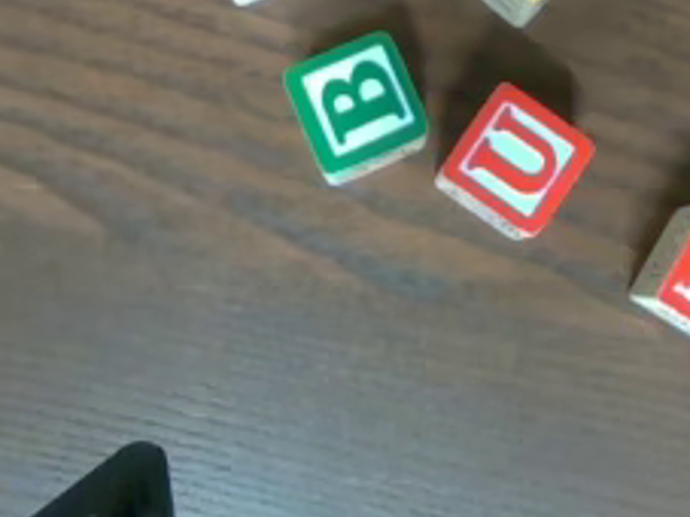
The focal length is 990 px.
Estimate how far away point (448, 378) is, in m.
0.278
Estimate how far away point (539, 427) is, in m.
0.277
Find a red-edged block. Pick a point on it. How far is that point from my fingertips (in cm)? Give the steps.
Where the fingertips would meet: at (423, 502), depth: about 9.5 cm
Red-edged block: at (524, 153), depth: about 25.6 cm
Ahead = object depth - fingertip depth = 25.6 - 9.5 = 16.1 cm
Right of the fingertips: about 2.4 cm
Down from the fingertips: about -3.4 cm
Straight-line distance = sqrt(ahead^2 + right^2 + down^2) = sqrt(16.1^2 + 2.4^2 + (-3.4)^2) = 16.6 cm
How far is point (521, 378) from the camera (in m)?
0.279
